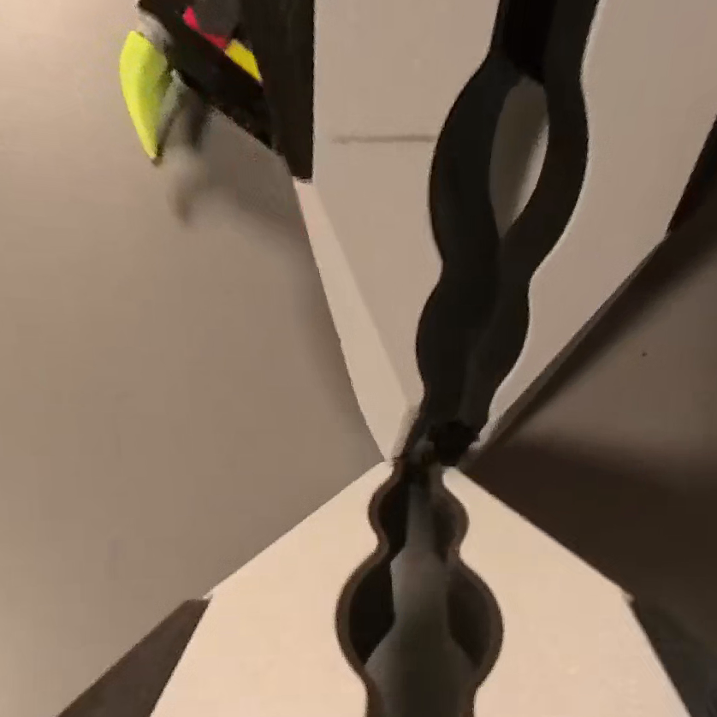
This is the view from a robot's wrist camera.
What's the depth of pixel column 712, row 390 in this frame?
A) 8.9 centimetres B) 4.7 centimetres C) 17.1 centimetres D) 32.6 centimetres
Answer:
C
Can you measure pixel column 166, row 150 to pixel column 648, row 388?
A) 12.4 centimetres B) 6.1 centimetres
Answer:
A
Along the viewing direction, how far away is pixel column 477, row 707?
A) 13.2 centimetres B) 3.8 centimetres C) 2.0 centimetres D) 7.1 centimetres
Answer:
D
Along the viewing direction, how far away is pixel column 648, row 388?
A) 8.2 centimetres B) 71.5 centimetres C) 34.8 centimetres D) 16.9 centimetres
Answer:
D
Between pixel column 55, row 115 and pixel column 8, row 32, how far is it (centimetres)?
Answer:
1.9 centimetres
